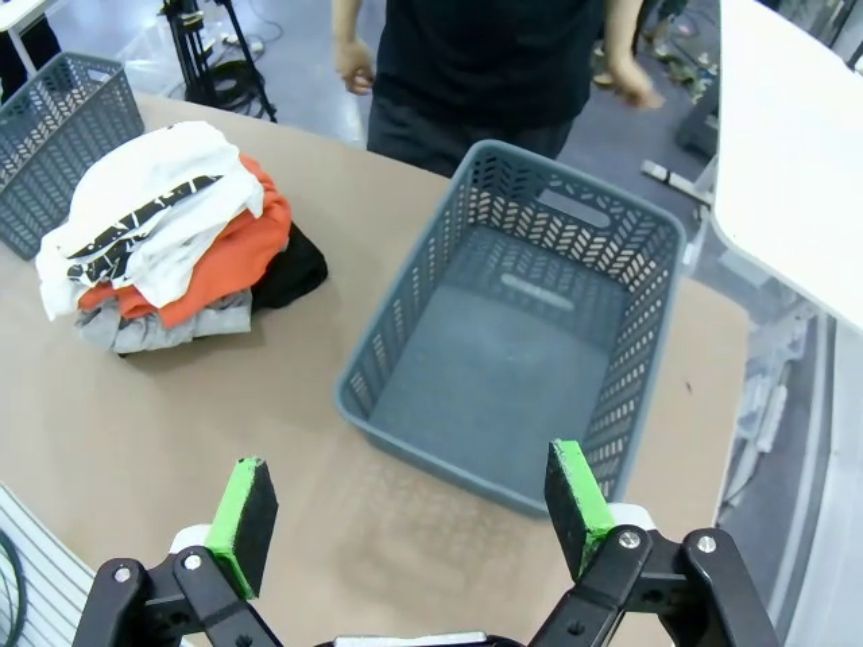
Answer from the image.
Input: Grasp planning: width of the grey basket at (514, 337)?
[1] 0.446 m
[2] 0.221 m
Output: 2
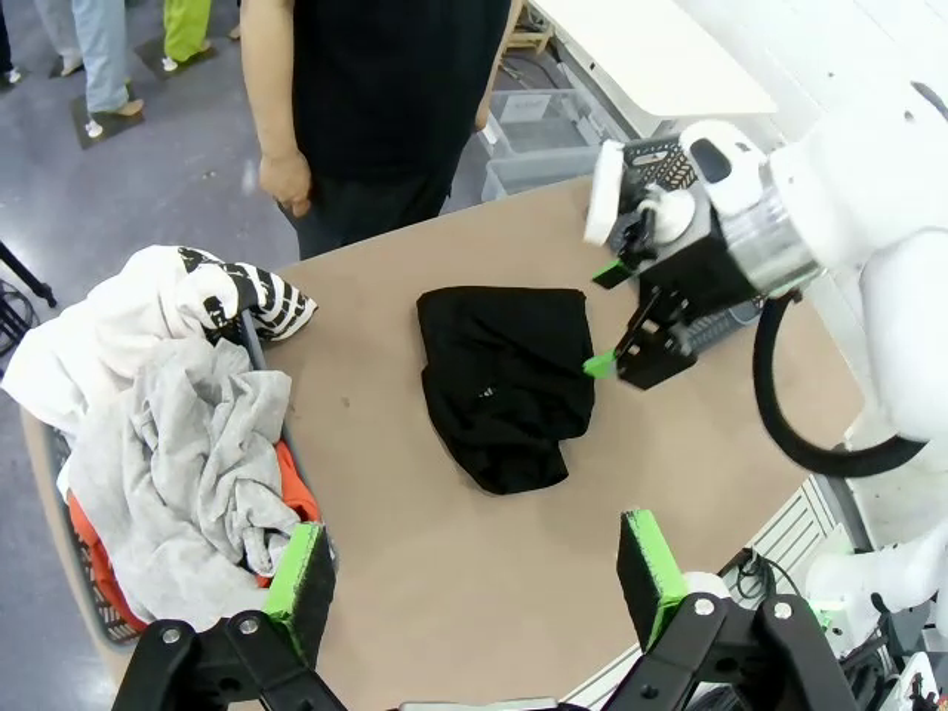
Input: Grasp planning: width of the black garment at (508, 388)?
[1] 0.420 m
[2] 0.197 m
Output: 2
